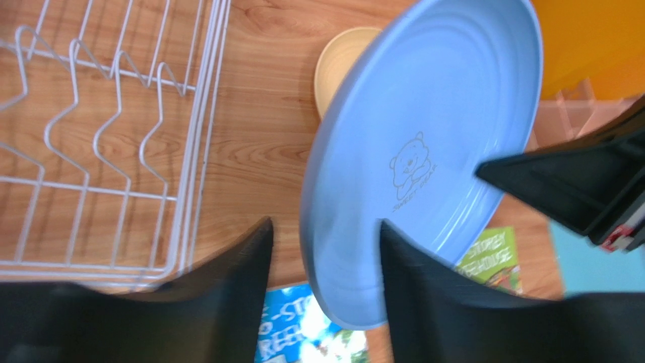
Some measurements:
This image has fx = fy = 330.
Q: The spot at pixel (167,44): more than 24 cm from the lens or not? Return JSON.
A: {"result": true}
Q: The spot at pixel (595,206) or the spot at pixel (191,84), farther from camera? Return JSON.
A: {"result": "spot at pixel (191,84)"}
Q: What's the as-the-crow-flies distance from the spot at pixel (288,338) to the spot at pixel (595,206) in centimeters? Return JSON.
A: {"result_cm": 27}
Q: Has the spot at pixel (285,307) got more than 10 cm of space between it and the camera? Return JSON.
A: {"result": true}
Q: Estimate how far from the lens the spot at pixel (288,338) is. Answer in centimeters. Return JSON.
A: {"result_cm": 31}
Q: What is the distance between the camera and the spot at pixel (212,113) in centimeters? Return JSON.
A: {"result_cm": 34}
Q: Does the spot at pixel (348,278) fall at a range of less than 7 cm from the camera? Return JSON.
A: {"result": false}
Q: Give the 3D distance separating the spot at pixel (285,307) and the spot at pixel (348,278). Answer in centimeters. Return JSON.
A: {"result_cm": 16}
